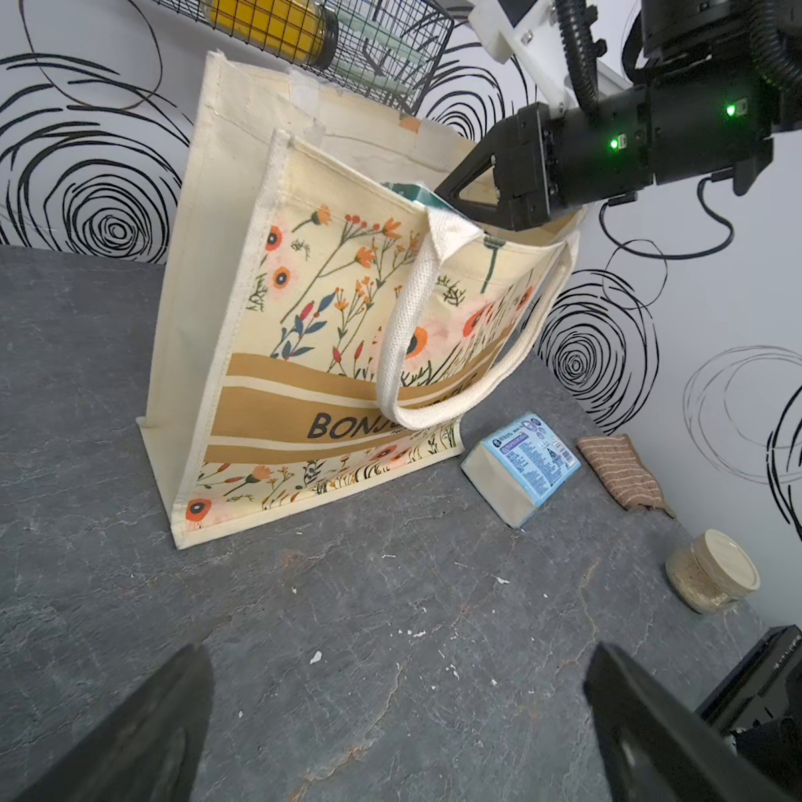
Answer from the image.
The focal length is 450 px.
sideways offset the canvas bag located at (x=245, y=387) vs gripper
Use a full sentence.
Compared with the fingertips, the canvas bag located at (x=245, y=387) sits off to the side by 4.1 in to the left.
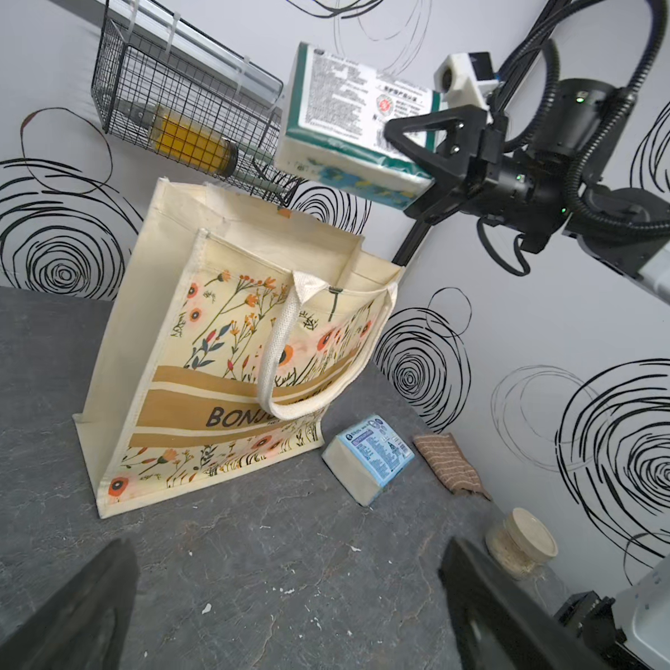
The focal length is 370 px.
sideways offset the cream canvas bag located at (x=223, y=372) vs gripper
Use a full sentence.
Compared with the fingertips, the cream canvas bag located at (x=223, y=372) sits off to the side by 2.6 in to the left.
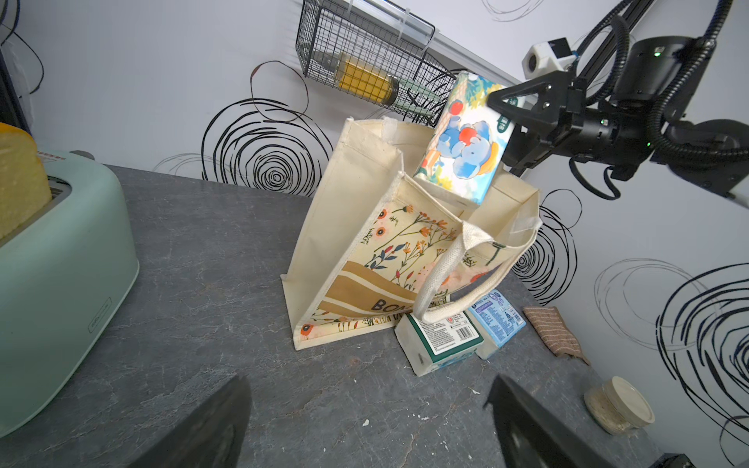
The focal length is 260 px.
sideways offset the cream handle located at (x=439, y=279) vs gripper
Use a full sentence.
Compared with the fingertips, the cream handle located at (x=439, y=279) sits off to the side by 3.3 in to the right.
